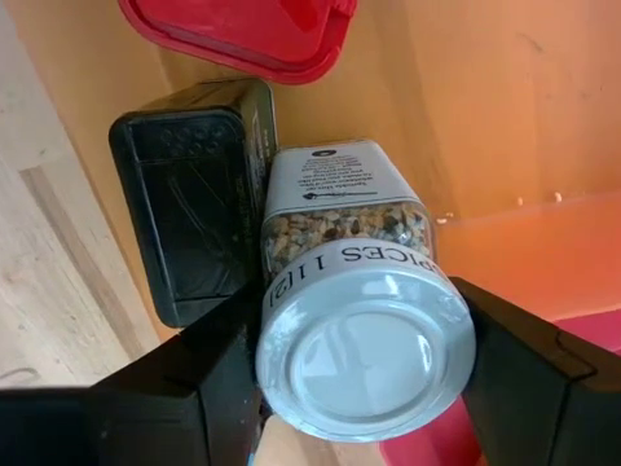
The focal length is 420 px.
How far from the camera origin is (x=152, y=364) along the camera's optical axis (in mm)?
66

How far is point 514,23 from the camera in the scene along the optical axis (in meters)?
0.157

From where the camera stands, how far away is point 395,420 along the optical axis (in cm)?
9.0

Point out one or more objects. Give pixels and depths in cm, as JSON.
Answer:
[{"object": "red-lidded tub", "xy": [242, 27], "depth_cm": 8.6}, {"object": "black tin", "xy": [190, 209], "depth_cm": 10.3}, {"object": "spice jar", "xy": [352, 304], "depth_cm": 8.1}, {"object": "orange bin", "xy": [533, 118], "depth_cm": 17.1}]

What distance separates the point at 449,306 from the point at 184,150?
6.7 centimetres

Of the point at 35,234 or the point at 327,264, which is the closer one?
the point at 327,264

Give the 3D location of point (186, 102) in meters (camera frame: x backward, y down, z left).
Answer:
(-0.106, -0.033, 0.031)

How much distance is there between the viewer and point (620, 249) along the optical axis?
15.8 centimetres

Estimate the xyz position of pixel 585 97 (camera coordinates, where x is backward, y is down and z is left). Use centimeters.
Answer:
(-16.7, -5.5, -11.2)

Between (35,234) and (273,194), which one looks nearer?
(273,194)

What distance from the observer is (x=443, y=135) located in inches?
6.93

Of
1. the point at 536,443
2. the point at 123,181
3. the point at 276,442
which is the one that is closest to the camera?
the point at 536,443

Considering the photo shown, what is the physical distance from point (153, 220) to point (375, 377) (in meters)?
0.064

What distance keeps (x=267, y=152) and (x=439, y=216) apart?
9.2 centimetres

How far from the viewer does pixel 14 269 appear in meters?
0.210

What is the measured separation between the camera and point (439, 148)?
178 millimetres

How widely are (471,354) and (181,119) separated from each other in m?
0.079

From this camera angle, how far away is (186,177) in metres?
0.100
